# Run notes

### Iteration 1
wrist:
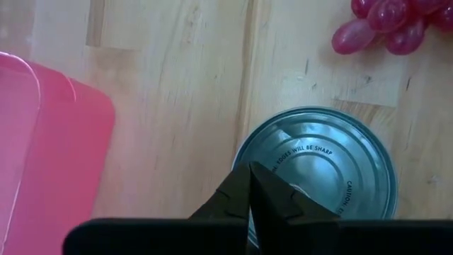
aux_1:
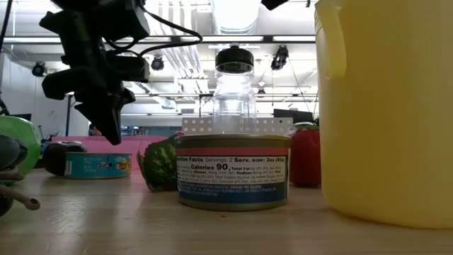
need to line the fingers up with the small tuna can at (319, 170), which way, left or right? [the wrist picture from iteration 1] Right

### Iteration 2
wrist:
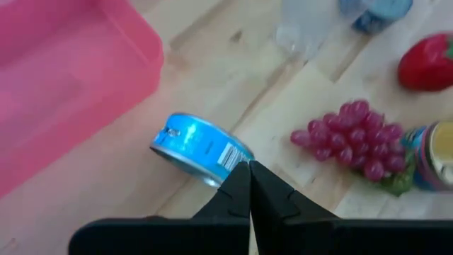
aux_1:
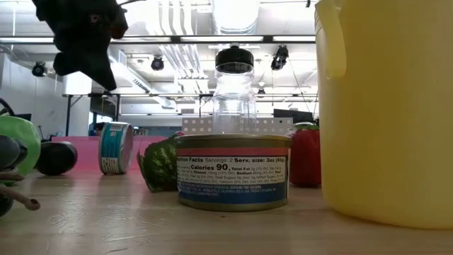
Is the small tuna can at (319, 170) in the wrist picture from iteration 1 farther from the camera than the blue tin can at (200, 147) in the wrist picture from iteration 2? No
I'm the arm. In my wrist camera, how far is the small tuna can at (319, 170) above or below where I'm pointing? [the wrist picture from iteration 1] Down by 0.6 centimeters
